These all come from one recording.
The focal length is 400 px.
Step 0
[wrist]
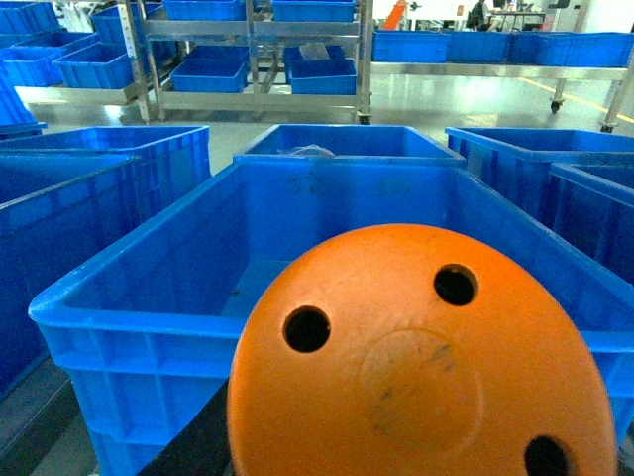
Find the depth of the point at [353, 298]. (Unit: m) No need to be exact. About 0.08 meters.
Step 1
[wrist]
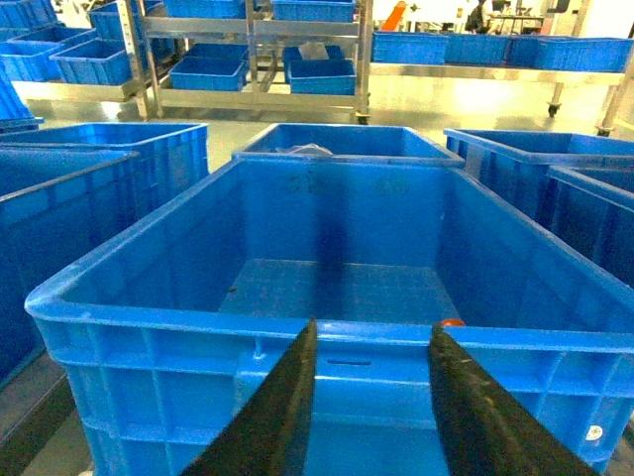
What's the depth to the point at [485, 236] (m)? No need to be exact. Around 0.40 meters.
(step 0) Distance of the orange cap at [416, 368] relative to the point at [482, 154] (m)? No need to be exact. Somewhere around 0.79 meters.
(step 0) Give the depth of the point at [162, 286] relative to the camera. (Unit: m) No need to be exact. It's 0.32 meters away.
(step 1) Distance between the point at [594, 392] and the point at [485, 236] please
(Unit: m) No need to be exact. Around 0.24 meters.
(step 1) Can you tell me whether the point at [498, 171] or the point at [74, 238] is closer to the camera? The point at [74, 238] is closer to the camera.
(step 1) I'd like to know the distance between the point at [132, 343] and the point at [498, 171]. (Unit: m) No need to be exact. I get 0.66 meters.
